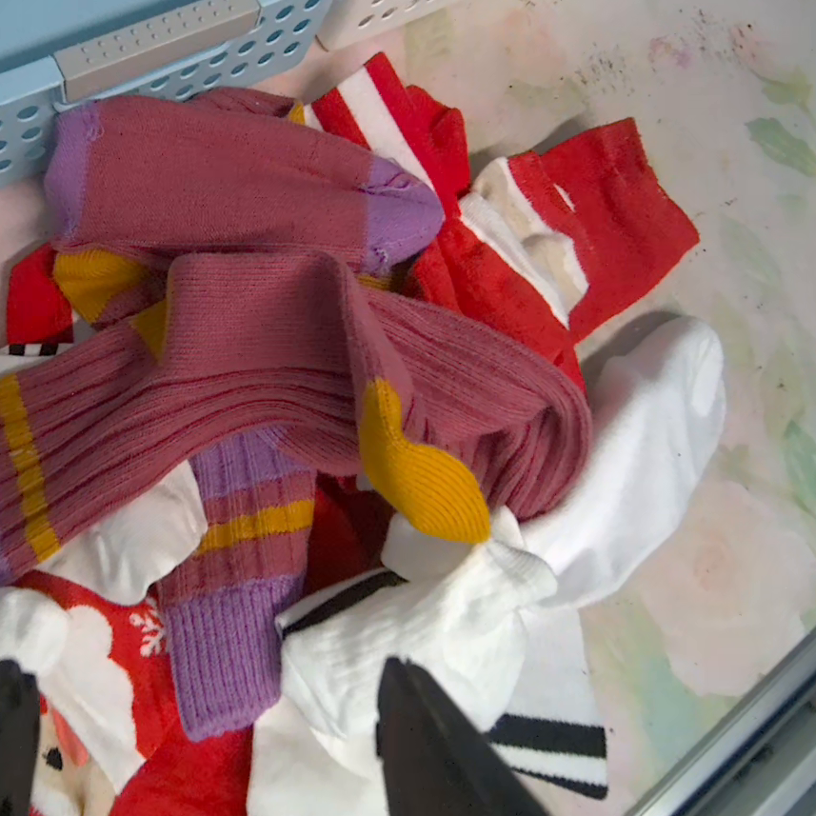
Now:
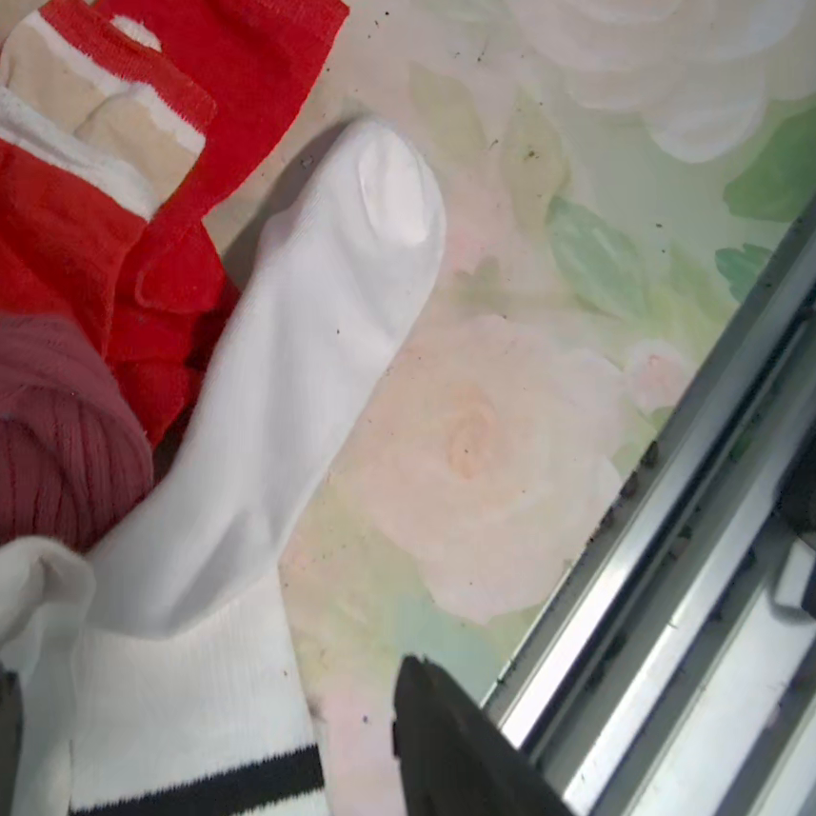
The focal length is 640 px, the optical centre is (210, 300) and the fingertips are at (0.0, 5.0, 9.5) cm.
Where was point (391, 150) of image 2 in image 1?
[713, 347]
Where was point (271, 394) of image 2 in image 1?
[632, 479]
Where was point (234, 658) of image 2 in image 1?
[551, 647]
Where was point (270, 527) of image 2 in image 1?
[612, 568]
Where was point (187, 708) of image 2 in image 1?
[527, 667]
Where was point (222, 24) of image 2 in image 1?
[611, 214]
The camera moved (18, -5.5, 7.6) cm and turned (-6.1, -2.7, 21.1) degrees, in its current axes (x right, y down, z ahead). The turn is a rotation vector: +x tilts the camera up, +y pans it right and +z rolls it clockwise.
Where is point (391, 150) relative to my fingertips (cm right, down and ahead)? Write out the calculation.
In image 1: (713, 347)
Lens distortion: small
With the camera's turn undone = (713, 347) rotated by (6.1, 2.7, -21.1) degrees = (740, 81)
Disparity in x = 740 - 391 = 349 px
Pixels from centre = 740 - 210 = 530 px
Depth = (focal length * move right - pixels from centre * move ahead) / disparity = (640 * 18 - 530 * 7.6) / 349 = (11520 - 4028) / 349 = 7492 / 349 = 21.5 cm
Right of the camera ~ 6.1 cm
Down from the camera ~ -4.7 cm
Offset = (right, down, depth) - fingertips = (6.1, -4.7, 21.5) - (0.0, 5.0, 9.5) = (6.1, -9.7, 12.0) cm
Would closing now pinch that exact spot? no
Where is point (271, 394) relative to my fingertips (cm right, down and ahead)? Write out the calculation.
In image 1: (632, 479)
Lens distortion: small
With the camera's turn undone = (632, 479) rotated by (6.1, 2.7, -21.1) degrees = (696, 242)
Disparity in x = 696 - 271 = 425 px
Pixels from centre = 696 - 210 = 486 px
Depth = (focal length * move right - pixels from centre * move ahead) / disparity = (640 * 18 - 486 * 7.6) / 425 = (11520 - 3693.6) / 425 = 7826.4 / 425 = 18.4 cm
Right of the camera ~ 1.8 cm
Down from the camera ~ 2.5 cm
Offset = (right, down, depth) - fingertips = (1.8, 2.5, 18.4) - (0.0, 5.0, 9.5) = (1.8, -2.5, 8.9) cm
Would closing now pinch that exact spot? no
